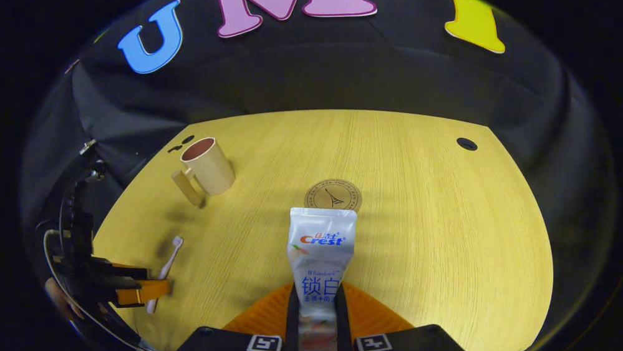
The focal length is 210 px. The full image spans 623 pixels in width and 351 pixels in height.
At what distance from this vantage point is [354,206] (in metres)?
0.293

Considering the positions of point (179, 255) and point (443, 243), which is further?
point (179, 255)

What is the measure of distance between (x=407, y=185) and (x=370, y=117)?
28.6cm

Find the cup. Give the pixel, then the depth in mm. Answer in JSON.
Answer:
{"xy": [205, 168], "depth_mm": 320}

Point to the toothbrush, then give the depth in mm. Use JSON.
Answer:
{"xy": [165, 270], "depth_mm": 231}

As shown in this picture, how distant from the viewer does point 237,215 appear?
314 mm

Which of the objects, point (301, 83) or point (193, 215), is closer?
point (193, 215)

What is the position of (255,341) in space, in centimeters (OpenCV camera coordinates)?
(-2.4, 7.7, 5.3)

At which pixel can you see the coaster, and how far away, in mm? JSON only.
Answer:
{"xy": [333, 195], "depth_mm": 317}

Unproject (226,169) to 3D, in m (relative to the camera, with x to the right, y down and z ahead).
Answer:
(-0.161, -0.016, 0.357)

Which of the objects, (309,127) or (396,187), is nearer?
(396,187)

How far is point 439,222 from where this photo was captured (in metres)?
0.244

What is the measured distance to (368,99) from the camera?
49.5cm

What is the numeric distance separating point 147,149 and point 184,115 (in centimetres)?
29.2

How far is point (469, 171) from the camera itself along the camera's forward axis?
308 mm

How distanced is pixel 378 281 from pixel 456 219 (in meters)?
0.162

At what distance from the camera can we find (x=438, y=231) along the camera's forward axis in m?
0.232

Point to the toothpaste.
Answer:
(320, 261)

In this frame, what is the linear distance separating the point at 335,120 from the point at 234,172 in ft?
0.979

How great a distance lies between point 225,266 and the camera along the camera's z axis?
240 mm

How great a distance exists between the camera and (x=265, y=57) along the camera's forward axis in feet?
1.394
